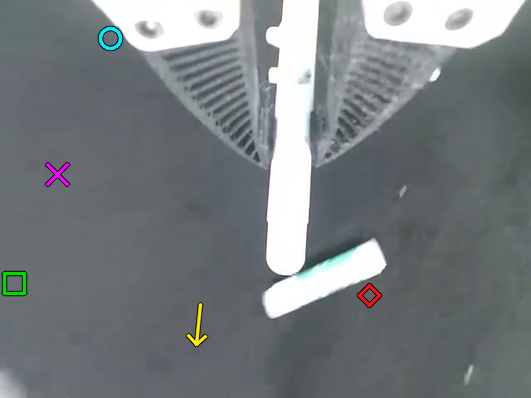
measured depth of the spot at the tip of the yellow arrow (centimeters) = 30
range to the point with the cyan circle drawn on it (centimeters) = 27
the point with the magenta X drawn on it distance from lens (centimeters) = 30
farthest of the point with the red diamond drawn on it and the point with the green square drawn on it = point with the green square drawn on it
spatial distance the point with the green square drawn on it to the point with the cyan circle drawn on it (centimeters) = 22
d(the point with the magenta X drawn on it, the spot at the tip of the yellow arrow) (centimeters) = 17
